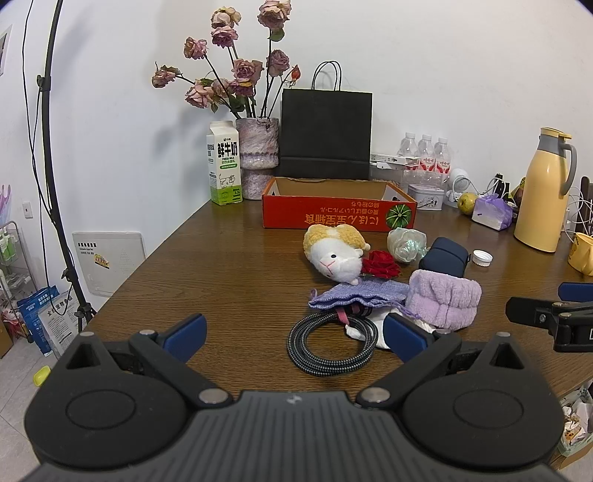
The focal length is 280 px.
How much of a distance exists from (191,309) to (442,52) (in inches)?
40.65

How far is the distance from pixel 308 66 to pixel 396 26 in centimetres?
34.2

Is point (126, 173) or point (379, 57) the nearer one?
point (379, 57)

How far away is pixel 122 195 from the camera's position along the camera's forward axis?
0.914 meters

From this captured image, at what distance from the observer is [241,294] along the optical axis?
0.357 metres

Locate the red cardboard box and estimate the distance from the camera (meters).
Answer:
(339, 215), 0.558 meters

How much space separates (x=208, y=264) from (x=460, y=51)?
1040 millimetres

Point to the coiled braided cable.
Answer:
[332, 343]

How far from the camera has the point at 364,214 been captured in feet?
1.822

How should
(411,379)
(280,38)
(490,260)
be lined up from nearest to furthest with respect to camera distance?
1. (411,379)
2. (490,260)
3. (280,38)

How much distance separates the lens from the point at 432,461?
0.035 meters

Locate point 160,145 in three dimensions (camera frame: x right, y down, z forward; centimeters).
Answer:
(-47.2, -35.5, 84.0)

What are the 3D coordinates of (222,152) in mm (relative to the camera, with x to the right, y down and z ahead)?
(-194, -253, 696)

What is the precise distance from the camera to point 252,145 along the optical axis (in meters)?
0.721

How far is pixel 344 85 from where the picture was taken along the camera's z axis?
754mm

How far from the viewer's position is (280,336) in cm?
28.5

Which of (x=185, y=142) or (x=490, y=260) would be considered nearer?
(x=490, y=260)

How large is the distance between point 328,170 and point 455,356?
722 millimetres

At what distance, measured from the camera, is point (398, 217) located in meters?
0.556
